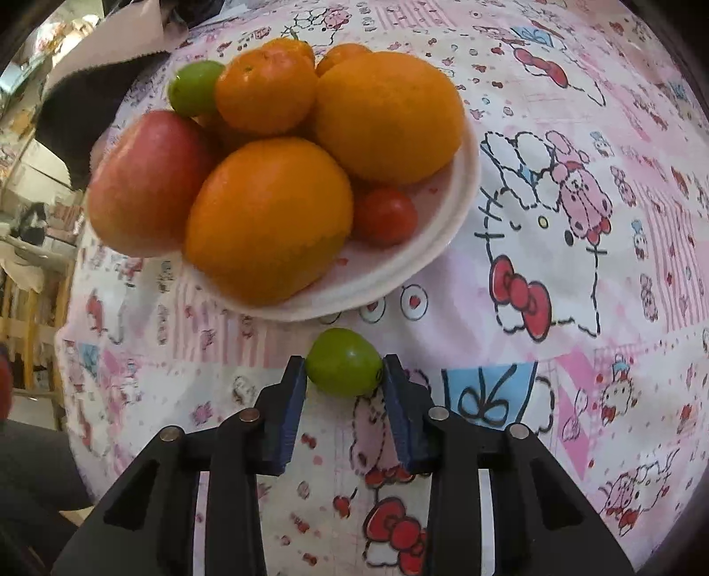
<question>Find a shallow white round plate. Give the pixel, then the depth in cm.</question>
<answer>(461, 195), 11.7cm</answer>
<question>What's the z-distance of the point at (562, 336) from the camera in cm? Digits only.</question>
<answer>10.5</answer>
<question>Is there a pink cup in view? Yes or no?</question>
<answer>No.</answer>
<question>Does the gap between the lens and the point at (379, 189) exceed 5.8cm? Yes or no?</question>
<answer>Yes.</answer>
